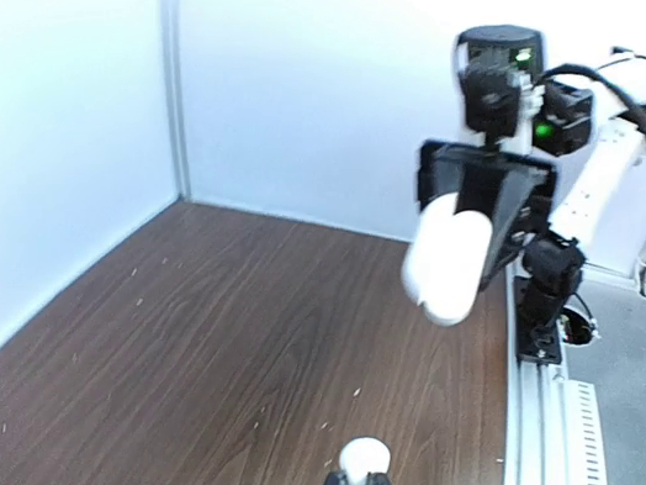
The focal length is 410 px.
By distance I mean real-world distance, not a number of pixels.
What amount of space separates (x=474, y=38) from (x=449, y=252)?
0.173 m

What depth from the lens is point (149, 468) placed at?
1.197 ft

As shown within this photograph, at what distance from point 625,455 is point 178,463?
20.32 inches

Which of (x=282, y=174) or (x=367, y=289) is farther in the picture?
(x=282, y=174)

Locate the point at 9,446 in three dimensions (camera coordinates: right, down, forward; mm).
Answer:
(-381, 230, 358)

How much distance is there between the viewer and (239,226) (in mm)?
799

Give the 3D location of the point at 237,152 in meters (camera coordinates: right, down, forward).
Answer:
(-0.183, -0.193, 0.864)

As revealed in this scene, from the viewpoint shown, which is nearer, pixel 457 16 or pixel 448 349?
pixel 448 349

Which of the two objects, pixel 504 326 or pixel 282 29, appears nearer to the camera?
pixel 504 326

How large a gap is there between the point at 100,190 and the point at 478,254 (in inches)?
28.06

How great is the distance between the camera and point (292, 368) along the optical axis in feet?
1.629

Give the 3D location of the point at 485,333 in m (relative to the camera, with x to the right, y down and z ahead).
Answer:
(0.231, 0.129, 0.551)

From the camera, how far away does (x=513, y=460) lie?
0.374m

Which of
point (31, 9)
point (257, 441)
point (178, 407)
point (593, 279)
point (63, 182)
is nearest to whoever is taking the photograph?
point (257, 441)

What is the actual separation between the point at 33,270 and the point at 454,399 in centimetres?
66.4

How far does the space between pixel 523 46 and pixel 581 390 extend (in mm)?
435

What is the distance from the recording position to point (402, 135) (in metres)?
0.726

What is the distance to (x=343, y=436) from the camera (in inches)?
16.24

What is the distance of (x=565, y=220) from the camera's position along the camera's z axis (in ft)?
1.590

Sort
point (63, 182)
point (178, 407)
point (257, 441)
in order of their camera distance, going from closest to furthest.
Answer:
point (257, 441), point (178, 407), point (63, 182)

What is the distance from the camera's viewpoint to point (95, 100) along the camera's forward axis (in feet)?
2.122

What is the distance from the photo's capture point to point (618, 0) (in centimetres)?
47.1

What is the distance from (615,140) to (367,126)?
42.6 cm
